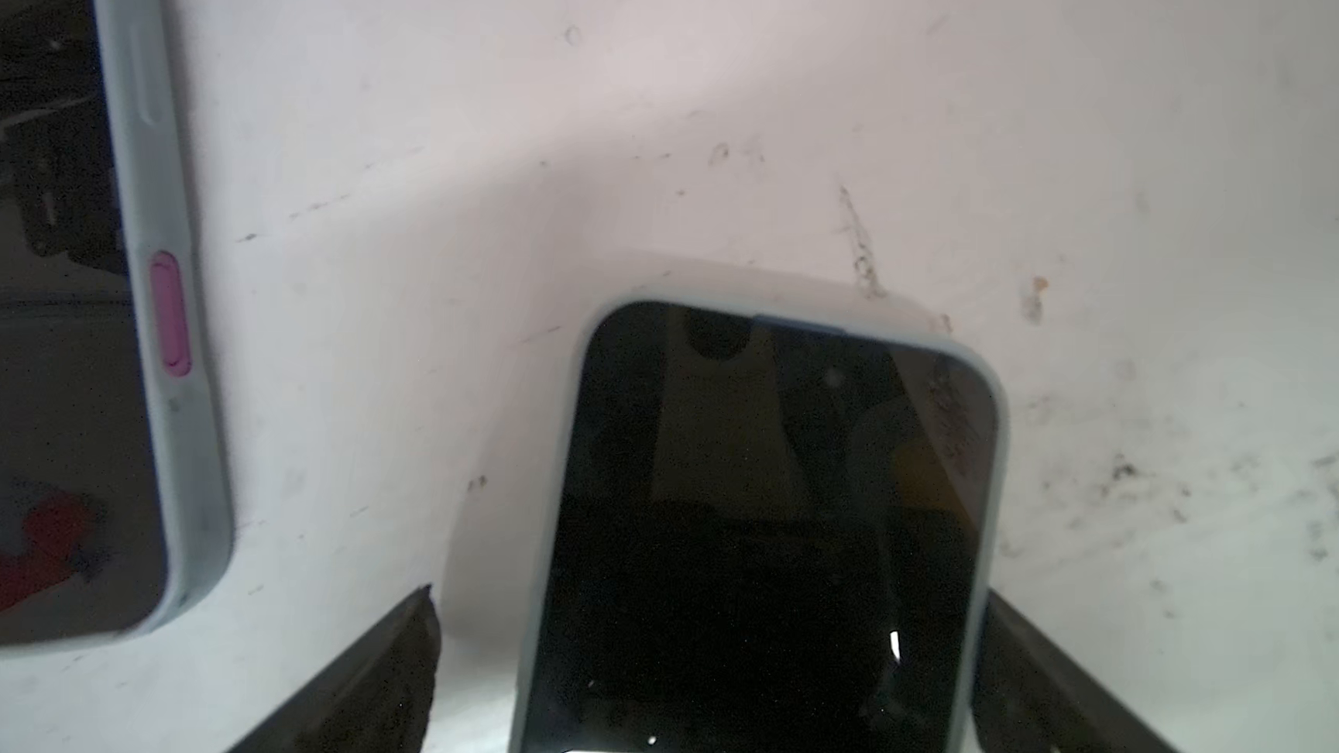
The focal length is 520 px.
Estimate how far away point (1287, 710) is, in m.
0.096
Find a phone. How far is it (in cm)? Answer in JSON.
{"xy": [752, 647], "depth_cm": 9.2}
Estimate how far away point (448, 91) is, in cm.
9.9
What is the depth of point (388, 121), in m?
0.099
